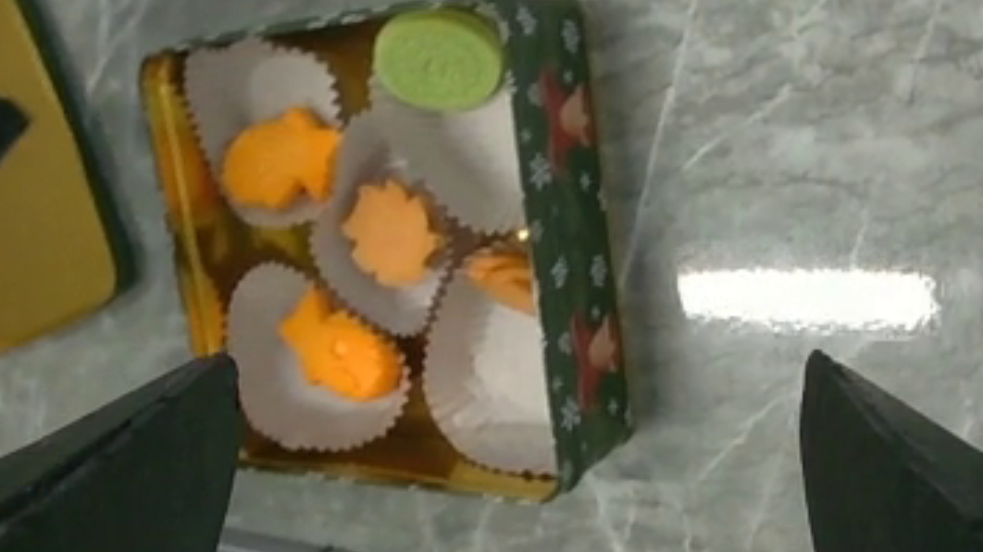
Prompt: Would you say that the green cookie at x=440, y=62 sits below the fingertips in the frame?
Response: No.

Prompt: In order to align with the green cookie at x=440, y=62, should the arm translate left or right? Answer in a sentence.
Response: To center on the green cookie at x=440, y=62, the arm must translate left.

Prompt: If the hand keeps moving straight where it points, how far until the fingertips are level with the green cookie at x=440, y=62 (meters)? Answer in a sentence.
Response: In the gripper's forward direction, the gap from the tips to the green cookie at x=440, y=62 measures 0.213 meters.

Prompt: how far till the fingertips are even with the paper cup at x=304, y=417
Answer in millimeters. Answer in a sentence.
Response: The approach depth from the fingertips to the paper cup at x=304, y=417 is about 155 millimeters.

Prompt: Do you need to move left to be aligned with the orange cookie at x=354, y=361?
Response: yes

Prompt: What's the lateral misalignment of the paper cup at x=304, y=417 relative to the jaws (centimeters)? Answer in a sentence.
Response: The sideways correction needed to align the end effector with the paper cup at x=304, y=417 is 9.8 centimeters to the left.

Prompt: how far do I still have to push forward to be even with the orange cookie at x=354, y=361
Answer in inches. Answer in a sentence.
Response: The fingertips would come level with the orange cookie at x=354, y=361 after a forward move of 6.5 inches.

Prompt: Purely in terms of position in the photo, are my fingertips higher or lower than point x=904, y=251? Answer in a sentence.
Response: The fingertips are lower in the photo.

